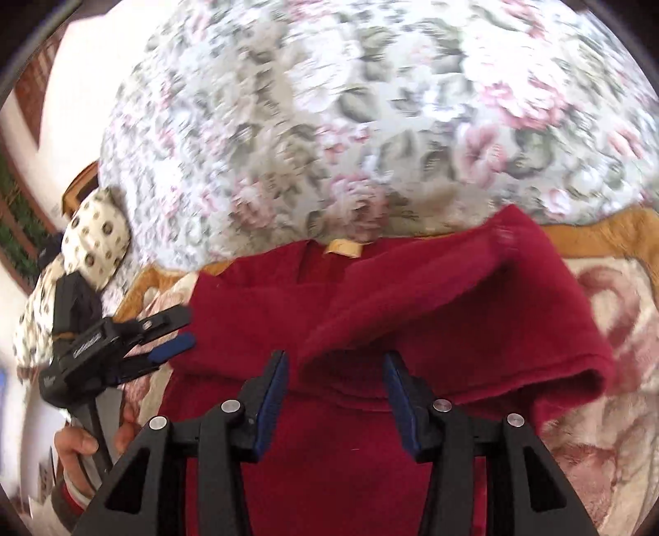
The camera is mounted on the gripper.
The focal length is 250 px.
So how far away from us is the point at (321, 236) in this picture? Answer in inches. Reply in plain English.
Along the camera's viewing axis, the point at (321, 236) is 12.9 inches out.
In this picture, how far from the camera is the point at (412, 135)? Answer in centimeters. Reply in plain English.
The camera is separated from the point at (412, 135) by 21.2 centimeters.
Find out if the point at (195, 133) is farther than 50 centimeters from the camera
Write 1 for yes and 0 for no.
0
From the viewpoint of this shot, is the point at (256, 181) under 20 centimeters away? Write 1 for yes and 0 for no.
0
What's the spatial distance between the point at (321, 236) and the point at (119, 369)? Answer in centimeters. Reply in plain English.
distance from the point at (321, 236) to the point at (119, 369) is roughly 29.3 centimeters
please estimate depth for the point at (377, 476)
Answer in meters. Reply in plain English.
The point at (377, 476) appears at a camera distance of 0.113 meters.
